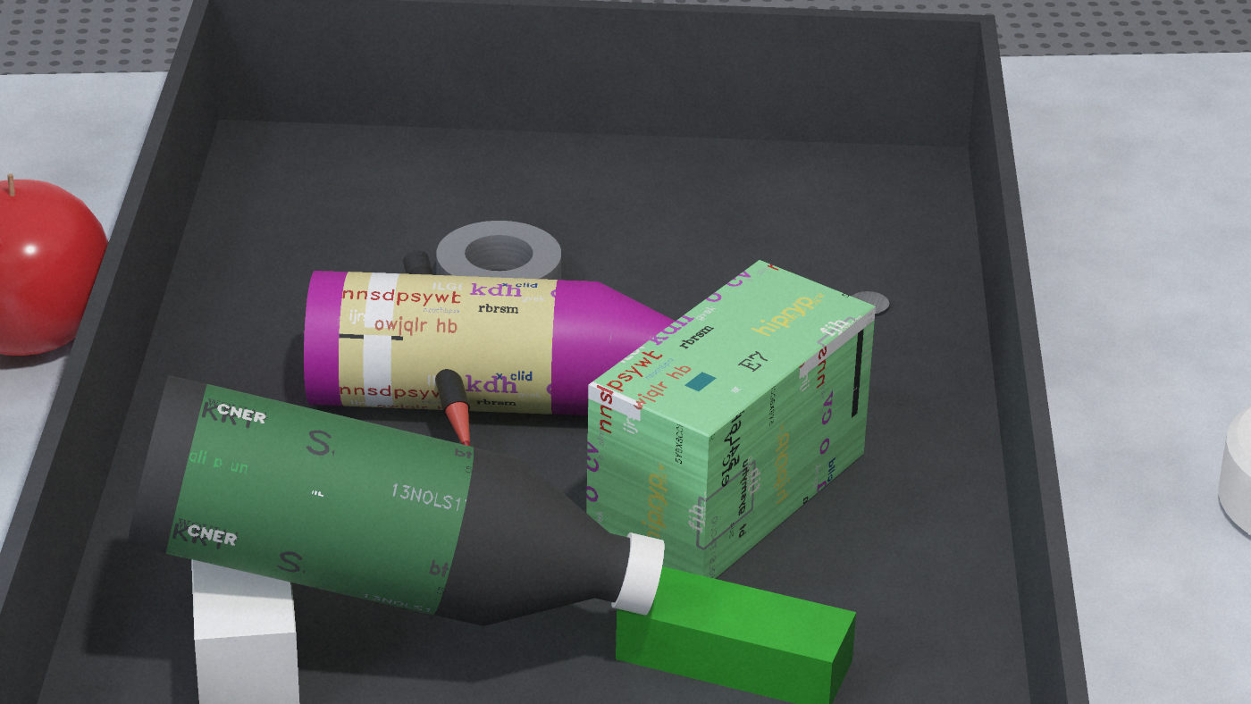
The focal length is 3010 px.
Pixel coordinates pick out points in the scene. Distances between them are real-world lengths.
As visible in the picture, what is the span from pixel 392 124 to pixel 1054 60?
36.3 centimetres

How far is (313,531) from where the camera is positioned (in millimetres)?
1123

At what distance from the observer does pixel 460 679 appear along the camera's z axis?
117.8cm

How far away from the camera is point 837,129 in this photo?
153.5cm

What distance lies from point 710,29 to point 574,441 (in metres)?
0.286

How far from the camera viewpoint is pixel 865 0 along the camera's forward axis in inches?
127.17

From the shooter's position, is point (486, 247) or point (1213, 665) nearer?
point (1213, 665)

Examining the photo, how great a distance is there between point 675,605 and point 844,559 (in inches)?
3.90

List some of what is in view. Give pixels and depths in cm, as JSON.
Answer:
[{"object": "bottle", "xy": [373, 512], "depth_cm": 112.4}, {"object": "block", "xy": [740, 638], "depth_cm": 116.4}]

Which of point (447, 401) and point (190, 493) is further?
point (447, 401)

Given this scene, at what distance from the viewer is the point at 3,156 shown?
1516 mm

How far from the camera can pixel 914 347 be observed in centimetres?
138.2

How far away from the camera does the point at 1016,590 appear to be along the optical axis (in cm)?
123.3

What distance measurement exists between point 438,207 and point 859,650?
1.264 ft

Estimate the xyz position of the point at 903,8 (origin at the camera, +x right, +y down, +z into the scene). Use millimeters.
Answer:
(298, -367, 3216)

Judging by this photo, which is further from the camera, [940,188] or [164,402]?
[940,188]

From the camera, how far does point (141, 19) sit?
3.159 meters

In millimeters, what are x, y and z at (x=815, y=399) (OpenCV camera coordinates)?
(79, 20, 1252)
